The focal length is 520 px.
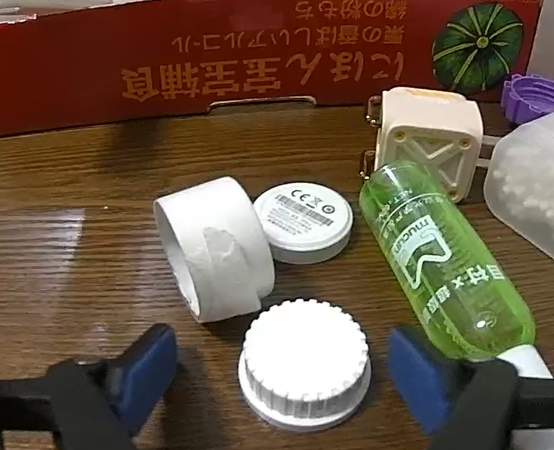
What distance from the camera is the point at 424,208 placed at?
0.571 ft

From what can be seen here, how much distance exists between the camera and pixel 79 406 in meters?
0.083

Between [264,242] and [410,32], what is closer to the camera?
[264,242]

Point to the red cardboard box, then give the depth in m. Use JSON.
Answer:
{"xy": [260, 62], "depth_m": 0.265}

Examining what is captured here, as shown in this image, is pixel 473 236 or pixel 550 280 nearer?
pixel 473 236

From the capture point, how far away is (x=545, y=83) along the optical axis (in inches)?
10.94

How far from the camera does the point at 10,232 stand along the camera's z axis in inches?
8.42

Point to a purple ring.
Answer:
[538,94]

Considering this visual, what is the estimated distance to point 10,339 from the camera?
0.170 m

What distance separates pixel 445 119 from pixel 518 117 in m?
0.090

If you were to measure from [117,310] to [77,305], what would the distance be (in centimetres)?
1.6

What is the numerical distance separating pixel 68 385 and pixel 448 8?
0.254m

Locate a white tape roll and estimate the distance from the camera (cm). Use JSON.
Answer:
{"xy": [214, 245], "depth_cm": 15.0}

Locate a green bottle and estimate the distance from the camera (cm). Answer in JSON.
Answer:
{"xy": [439, 258], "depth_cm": 15.9}

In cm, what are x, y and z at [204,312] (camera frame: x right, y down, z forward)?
(-2.2, 2.7, 15.8)

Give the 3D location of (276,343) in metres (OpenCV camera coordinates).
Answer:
(0.000, 0.035, 0.152)

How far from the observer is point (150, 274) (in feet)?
0.642

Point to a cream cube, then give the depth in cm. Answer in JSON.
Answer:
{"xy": [429, 138], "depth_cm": 20.4}

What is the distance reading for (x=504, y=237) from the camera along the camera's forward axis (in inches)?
8.22

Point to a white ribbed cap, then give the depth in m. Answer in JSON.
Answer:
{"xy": [305, 374], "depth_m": 0.144}

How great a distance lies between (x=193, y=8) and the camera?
238mm

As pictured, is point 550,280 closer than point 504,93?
Yes

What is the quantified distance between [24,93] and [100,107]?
0.045 metres
